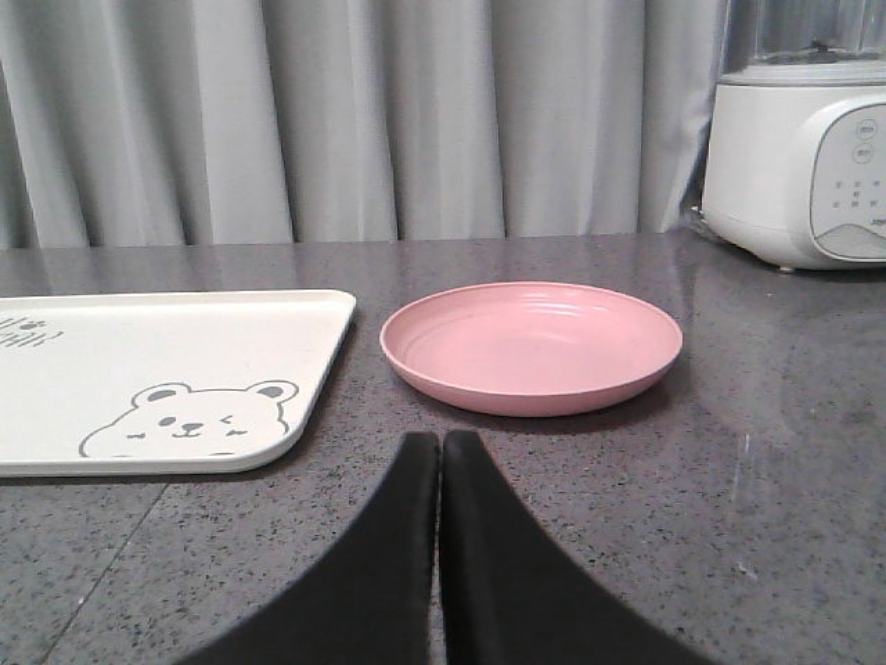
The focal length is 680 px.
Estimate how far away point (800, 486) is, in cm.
33.2
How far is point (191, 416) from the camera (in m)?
0.41
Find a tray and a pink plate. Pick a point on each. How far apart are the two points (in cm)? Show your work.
Tray: at (140, 360), depth ~ 49.7 cm
Pink plate: at (533, 345), depth ~ 49.2 cm
Gap in the image plane ~ 28.4 cm
Depth gap = 49.7 - 49.2 = 0.5 cm
Total distance = sqrt(gap in the image plane**2 + depth gap**2) = sqrt(28.4**2 + 0.5**2) = 28.4 cm
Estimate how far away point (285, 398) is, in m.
0.43
